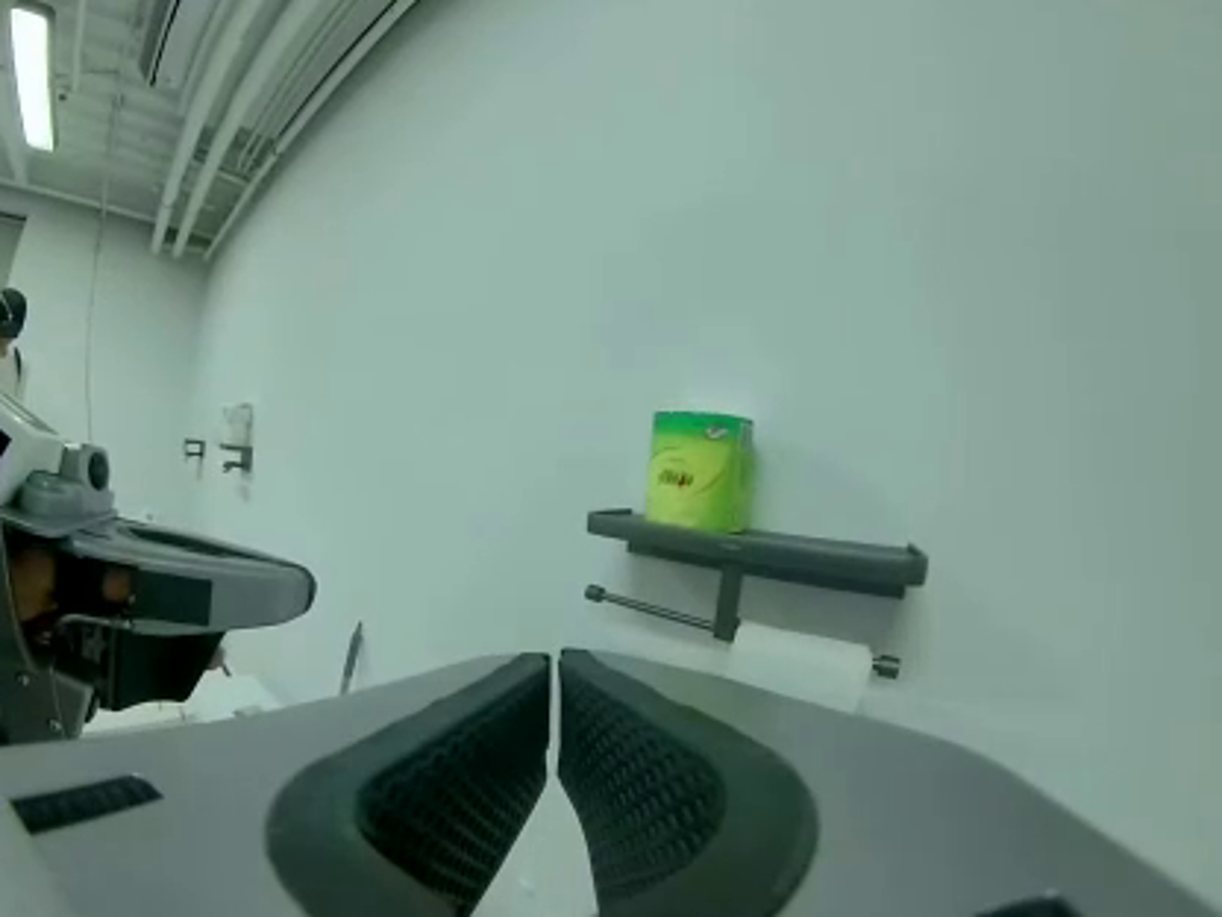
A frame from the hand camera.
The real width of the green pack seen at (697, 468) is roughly nine centimetres.
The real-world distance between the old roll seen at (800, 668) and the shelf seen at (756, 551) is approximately ten centimetres.
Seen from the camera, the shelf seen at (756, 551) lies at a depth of thirty-two centimetres.
